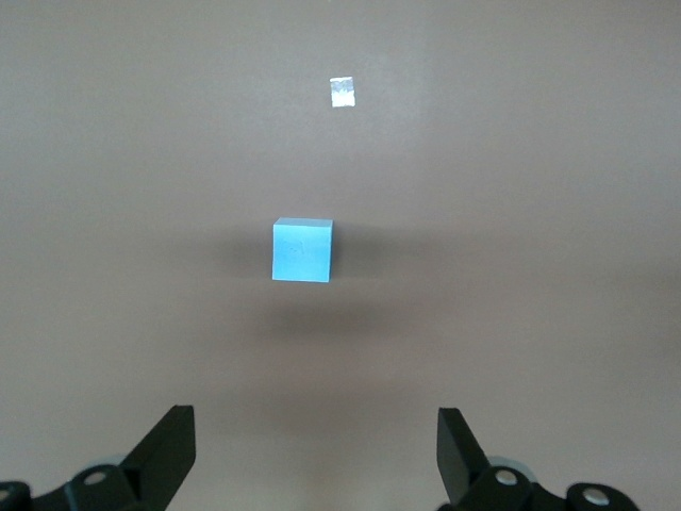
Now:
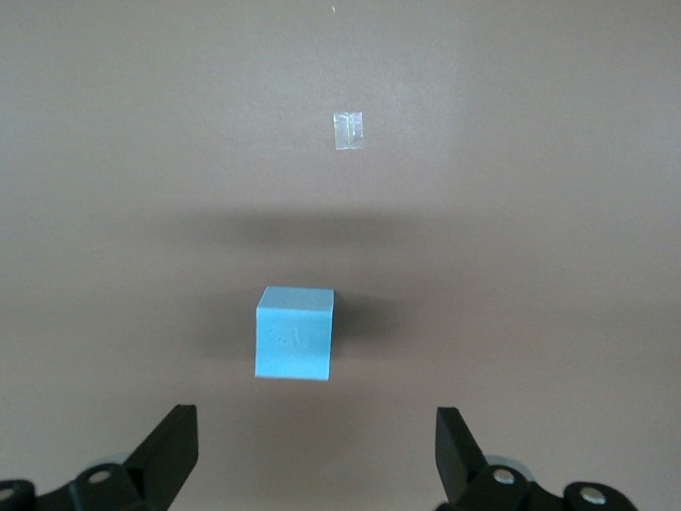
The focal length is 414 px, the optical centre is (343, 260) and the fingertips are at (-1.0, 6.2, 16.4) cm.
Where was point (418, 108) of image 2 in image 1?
[396, 73]
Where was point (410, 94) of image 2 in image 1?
[389, 62]
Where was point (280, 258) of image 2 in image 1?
[289, 195]
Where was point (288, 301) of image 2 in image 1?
[297, 223]
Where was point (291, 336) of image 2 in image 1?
[300, 246]
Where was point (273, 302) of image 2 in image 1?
[286, 222]
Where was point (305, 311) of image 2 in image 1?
[310, 227]
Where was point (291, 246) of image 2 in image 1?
[298, 185]
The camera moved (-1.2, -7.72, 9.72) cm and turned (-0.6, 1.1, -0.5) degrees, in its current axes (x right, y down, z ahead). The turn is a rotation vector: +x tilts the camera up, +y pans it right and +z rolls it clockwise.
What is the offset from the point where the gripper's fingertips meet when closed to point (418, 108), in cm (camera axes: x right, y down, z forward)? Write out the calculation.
In image 1: (396, 73)
Lens distortion: small
Without the rotation = (396, 73) rotated by (0.6, -1.1, 0.5) degrees = (390, 69)
Shift in y = 69 - 108 = -39 px
Pixels from centre = 69 - 260 = -191 px
Depth = (focal length × move down - pixels from centre × move ahead) / shift = (414 × (-7.72) - (-191) × 9.72) / (-39) = (-3196.08 - (-1856.52)) / (-39) = -1339.56 / (-39) = 34.3 cm
Right of the camera = (x - centre x) × depth / focal length = (418 - 343) × 34.3 / 414 = 6.2 cm
Down from the camera = (y - centre y) × depth / focal length = (108 - 260) × 34.3 / 414 = -12.6 cm
From the fingertips = (right, down, depth) - fingertips = (6.2, -12.6, 34.3) - (-1.0, 6.2, 16.4) = (7.2, -18.8, 17.9) cm
Would closing now pinch that exact spot? no
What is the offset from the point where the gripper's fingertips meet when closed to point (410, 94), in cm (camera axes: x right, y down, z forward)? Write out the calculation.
In image 1: (389, 62)
Lens distortion: small
Without the rotation = (389, 62) rotated by (0.6, -1.1, 0.5) degrees = (383, 57)
Shift in y = 57 - 94 = -37 px
Pixels from centre = 57 - 260 = -203 px
Depth = (focal length × move down - pixels from centre × move ahead) / shift = (414 × (-7.72) - (-203) × 9.72) / (-37) = (-3196.08 - (-1973.16)) / (-37) = -1222.92 / (-37) = 33.1 cm
Right of the camera = (x - centre x) × depth / focal length = (410 - 343) × 33.1 / 414 = 5.4 cm
Down from the camera = (y - centre y) × depth / focal length = (94 - 260) × 33.1 / 414 = -13.3 cm
From the fingertips = (right, down, depth) - fingertips = (5.4, -13.3, 33.1) - (-1.0, 6.2, 16.4) = (6.4, -19.5, 16.7) cm
Would closing now pinch that exact spot? no
